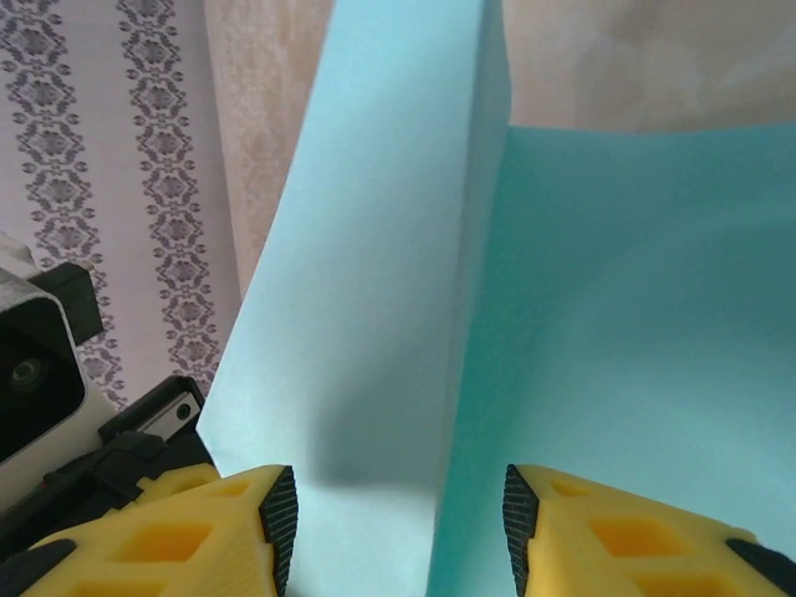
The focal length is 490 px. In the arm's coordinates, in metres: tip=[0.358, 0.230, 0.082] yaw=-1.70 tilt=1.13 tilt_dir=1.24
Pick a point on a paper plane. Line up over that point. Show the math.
Paper plane: at (597, 311)
Spot straight below the gripper: (647, 412)
Error right in the picture ≈ -0.016 m
Error up in the picture ≈ 0.023 m
Picture right, in the arm's axes = (cos(yaw), sin(yaw)) = (cos(-1.70), sin(-1.70)) = (-0.129, -0.992)
Picture up, in the arm's axes = (-sin(yaw), cos(yaw)) = (0.992, -0.129)
Move = error right · picture right + error up · picture up = -0.016 · (-0.129, -0.992) + 0.023 · (0.992, -0.129) = (0.025, 0.013) m
Target = tip + move = (0.358, 0.230) + (0.025, 0.013) = (0.383, 0.243) m
Length of the move = √(0.025² + 0.013²) = 0.028 m
Lined up before moving (within 0.02 m)? 0.028 ≥ 0.02, so no
